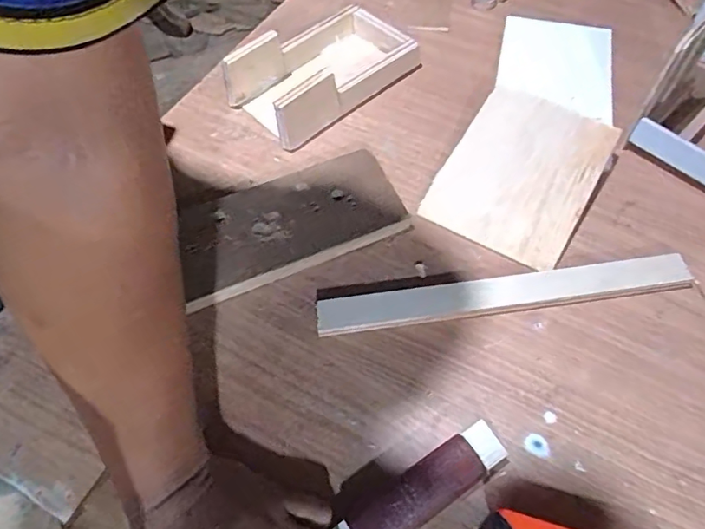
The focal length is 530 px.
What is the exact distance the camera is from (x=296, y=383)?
42.3 centimetres

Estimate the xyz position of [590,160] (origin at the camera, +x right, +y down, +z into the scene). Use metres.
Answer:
(0.217, -0.095, 0.472)

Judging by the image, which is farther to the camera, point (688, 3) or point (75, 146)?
point (688, 3)

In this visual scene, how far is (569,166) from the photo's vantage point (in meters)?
0.471

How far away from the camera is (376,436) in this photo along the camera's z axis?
397 millimetres

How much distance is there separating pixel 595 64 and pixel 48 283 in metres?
0.582

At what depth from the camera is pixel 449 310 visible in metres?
0.444

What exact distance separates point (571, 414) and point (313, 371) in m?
0.202

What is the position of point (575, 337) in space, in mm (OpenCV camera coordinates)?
(185, 61, 431)

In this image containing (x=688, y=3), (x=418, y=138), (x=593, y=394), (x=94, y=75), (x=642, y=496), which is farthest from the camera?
(x=688, y=3)

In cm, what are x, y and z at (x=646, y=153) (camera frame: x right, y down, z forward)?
(29.3, -11.0, 51.2)

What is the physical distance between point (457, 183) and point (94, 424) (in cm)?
35.0

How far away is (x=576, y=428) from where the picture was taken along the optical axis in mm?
389

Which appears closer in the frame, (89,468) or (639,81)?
(89,468)

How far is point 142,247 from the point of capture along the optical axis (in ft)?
0.834

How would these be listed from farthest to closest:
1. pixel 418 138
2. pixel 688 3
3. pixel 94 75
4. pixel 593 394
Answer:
pixel 688 3 → pixel 418 138 → pixel 593 394 → pixel 94 75

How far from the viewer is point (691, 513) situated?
1.166 ft

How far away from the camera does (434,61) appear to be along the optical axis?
1.971 ft

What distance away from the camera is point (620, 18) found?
2.351 feet

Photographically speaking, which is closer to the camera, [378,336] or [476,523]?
[476,523]

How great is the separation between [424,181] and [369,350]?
0.178 m

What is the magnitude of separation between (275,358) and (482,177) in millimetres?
249

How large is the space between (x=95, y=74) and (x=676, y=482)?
0.430 meters
